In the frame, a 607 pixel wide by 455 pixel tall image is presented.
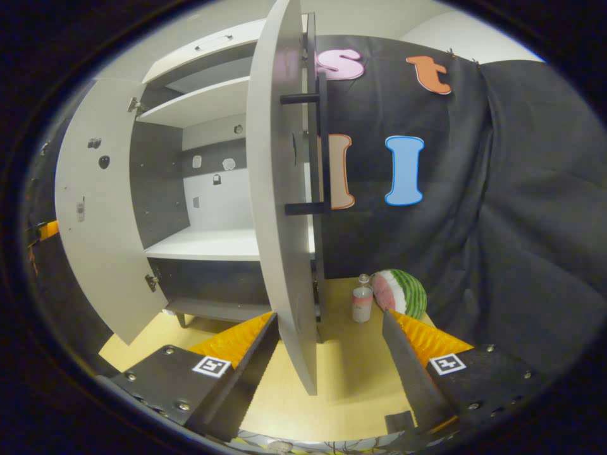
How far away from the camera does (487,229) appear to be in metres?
0.51

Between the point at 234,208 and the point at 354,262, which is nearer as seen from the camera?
the point at 234,208

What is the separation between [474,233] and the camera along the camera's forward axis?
0.58m

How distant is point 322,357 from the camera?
414 mm

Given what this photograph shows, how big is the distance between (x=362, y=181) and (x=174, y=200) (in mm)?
590

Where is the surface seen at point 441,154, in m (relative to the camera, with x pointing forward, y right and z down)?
(0.522, 0.455, -0.290)

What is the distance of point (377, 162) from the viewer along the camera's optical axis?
570 millimetres

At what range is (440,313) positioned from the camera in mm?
772

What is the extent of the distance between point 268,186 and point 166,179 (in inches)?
21.68

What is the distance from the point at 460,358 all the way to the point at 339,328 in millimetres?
530

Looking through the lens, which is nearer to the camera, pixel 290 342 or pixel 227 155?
pixel 290 342

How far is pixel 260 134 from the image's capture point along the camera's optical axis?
3.63 inches

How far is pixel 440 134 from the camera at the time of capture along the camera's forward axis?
495 millimetres

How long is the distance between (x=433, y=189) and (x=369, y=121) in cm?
33.9

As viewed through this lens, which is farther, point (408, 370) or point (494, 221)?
point (494, 221)

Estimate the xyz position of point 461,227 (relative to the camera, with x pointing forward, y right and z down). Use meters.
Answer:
(0.595, 0.597, -0.003)

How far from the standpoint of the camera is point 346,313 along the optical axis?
22.17 inches

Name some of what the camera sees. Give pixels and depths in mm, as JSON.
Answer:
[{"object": "watermelon slice", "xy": [401, 294], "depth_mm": 476}, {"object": "small bottle", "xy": [361, 304], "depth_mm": 506}, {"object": "yellow floor", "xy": [341, 379], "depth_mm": 337}]
